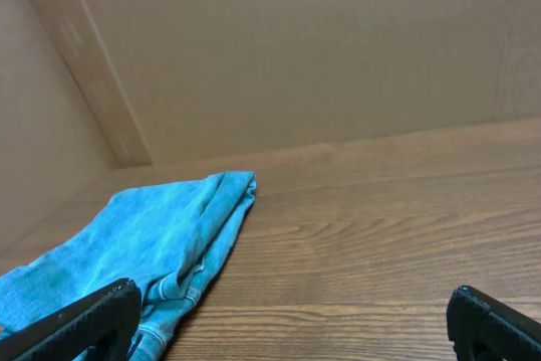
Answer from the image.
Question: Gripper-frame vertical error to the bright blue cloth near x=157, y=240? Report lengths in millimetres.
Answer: down 155mm

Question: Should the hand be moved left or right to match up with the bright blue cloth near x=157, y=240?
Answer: left

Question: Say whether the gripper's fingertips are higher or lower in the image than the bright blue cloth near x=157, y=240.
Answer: lower

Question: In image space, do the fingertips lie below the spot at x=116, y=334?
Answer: no

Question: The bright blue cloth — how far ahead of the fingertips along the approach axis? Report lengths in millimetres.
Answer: about 238mm

